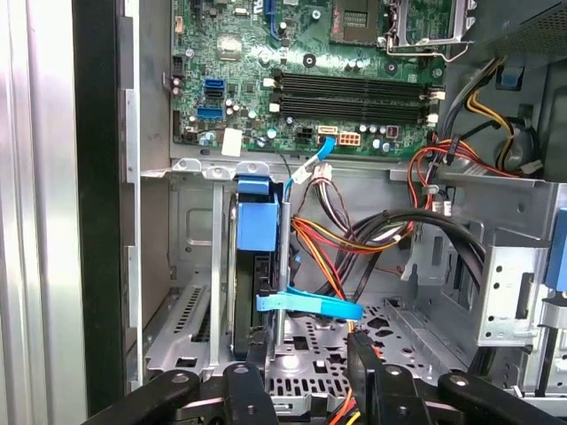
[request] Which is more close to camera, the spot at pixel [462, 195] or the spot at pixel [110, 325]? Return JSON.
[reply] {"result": "spot at pixel [110, 325]"}
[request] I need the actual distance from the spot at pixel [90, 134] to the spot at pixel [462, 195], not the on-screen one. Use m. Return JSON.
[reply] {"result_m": 0.271}
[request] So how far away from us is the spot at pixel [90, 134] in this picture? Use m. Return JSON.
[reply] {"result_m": 0.162}
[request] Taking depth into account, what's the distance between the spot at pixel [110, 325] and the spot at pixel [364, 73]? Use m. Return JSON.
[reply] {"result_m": 0.285}
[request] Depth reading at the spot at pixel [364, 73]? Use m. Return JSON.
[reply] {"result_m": 0.319}
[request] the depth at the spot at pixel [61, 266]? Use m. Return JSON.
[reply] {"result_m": 0.347}
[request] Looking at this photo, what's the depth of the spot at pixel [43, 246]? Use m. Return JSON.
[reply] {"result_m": 0.342}
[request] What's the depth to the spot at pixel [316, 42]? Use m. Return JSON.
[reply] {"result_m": 0.313}
